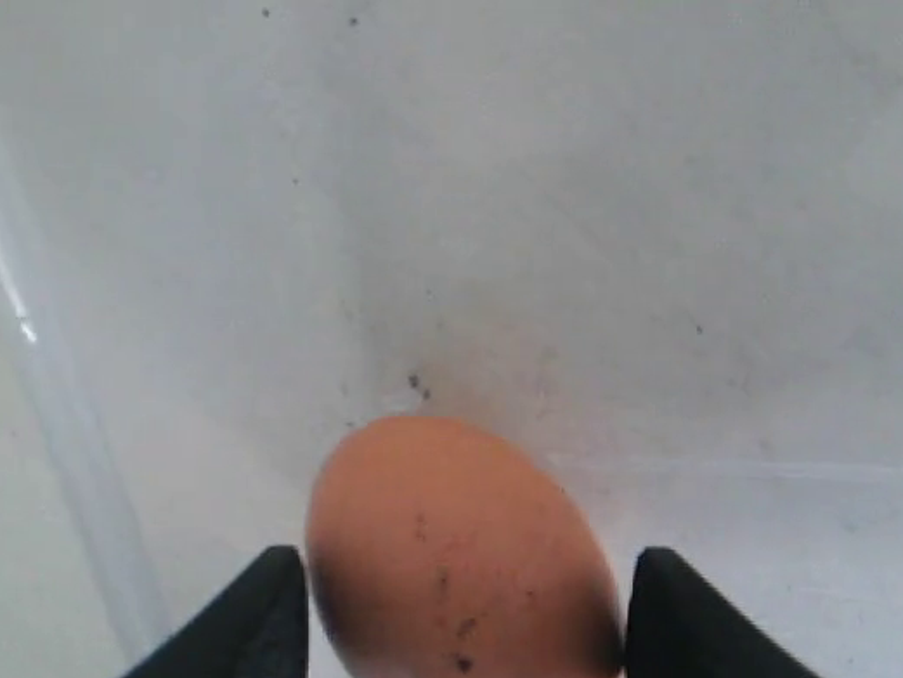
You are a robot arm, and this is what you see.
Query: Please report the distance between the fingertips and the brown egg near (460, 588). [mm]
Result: 8 millimetres.
